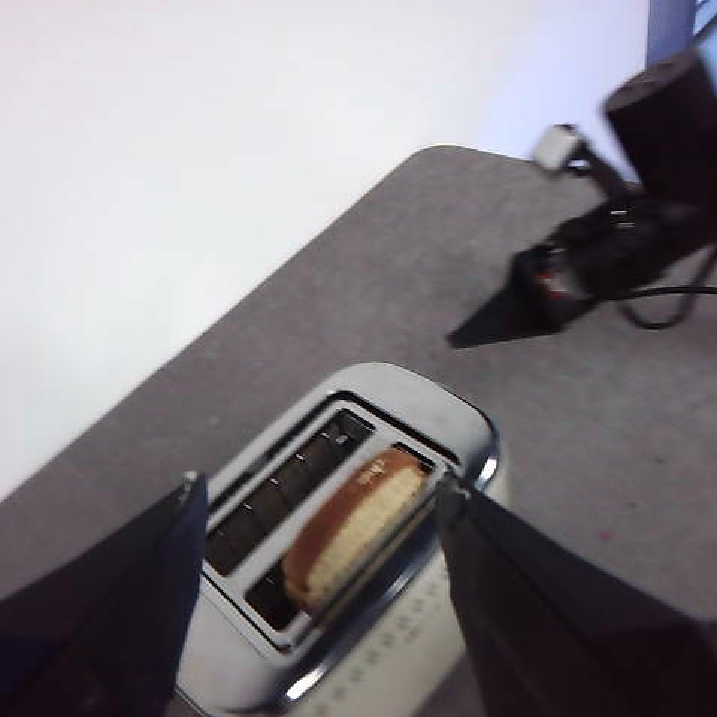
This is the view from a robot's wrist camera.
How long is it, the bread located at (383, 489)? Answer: 11.7 centimetres
